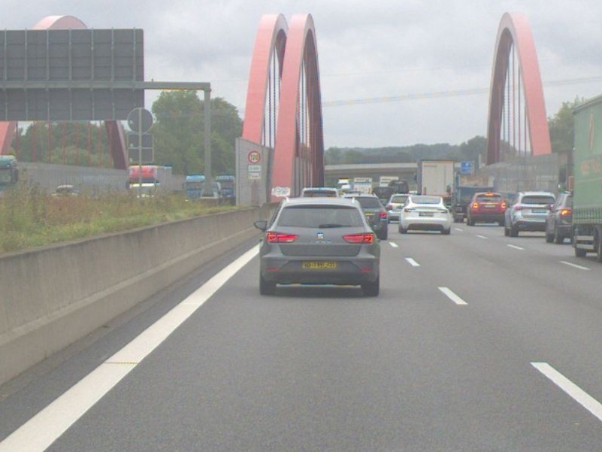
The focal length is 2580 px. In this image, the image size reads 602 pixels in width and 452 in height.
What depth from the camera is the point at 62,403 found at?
59.8 ft

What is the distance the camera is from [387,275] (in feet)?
113

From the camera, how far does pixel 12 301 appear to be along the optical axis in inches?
785

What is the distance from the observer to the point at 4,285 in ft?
64.3

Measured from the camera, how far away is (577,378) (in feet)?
69.2

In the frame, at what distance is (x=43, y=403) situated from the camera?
59.6 feet

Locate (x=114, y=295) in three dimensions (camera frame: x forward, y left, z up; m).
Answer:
(28.21, 2.03, -0.75)

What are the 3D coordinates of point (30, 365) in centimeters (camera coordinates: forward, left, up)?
(2017, 212, -108)

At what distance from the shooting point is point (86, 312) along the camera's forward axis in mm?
25084

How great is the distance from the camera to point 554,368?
22.5 meters

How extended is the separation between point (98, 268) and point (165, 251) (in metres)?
9.58

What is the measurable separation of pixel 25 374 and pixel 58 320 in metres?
3.12

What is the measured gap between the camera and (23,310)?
67.0 ft

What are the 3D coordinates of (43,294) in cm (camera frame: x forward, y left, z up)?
(2186, 218, -58)
